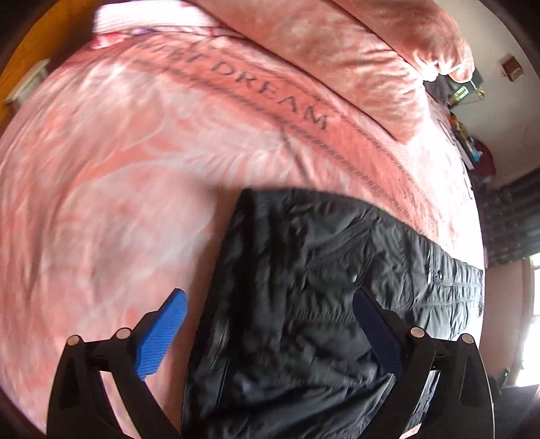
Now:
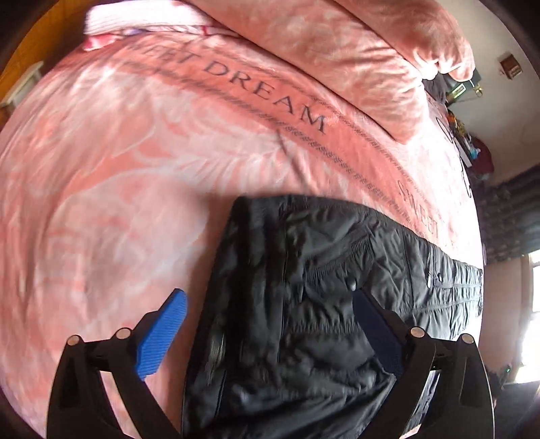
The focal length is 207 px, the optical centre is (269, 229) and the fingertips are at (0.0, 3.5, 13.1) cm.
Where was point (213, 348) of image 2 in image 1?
[217, 335]
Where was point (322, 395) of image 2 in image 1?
[323, 385]
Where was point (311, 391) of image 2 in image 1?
[312, 380]
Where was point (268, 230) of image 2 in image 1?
[272, 220]
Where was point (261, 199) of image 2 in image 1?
[265, 192]
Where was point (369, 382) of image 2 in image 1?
[370, 375]
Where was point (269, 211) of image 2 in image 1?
[274, 202]
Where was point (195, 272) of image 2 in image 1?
[201, 260]
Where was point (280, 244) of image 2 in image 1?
[283, 234]
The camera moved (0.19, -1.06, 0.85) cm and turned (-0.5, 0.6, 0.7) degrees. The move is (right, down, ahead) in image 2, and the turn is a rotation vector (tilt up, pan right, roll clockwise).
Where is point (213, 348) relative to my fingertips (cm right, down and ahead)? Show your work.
Match in image 1: (217, 335)
Lens distortion: too large to triangulate
Estimated depth ≈ 14.7 cm
Right of the camera ≈ -4.6 cm
Down from the camera ≈ 9.8 cm
From the fingertips = (right, down, depth) - fingertips = (-4.6, 9.8, 14.7) - (0.0, 3.5, 13.1) = (-4.6, 6.3, 1.6) cm
Between the fingers? no
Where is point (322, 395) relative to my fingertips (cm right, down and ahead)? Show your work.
Match in image 1: (323, 385)
Lens distortion: too large to triangulate
Estimated depth ≈ 16.0 cm
Right of the camera ≈ 5.5 cm
Down from the camera ≈ 17.3 cm
From the fingertips = (right, down, depth) - fingertips = (5.5, 17.3, 16.0) - (0.0, 3.5, 13.1) = (5.5, 13.8, 2.9) cm
Between the fingers? no
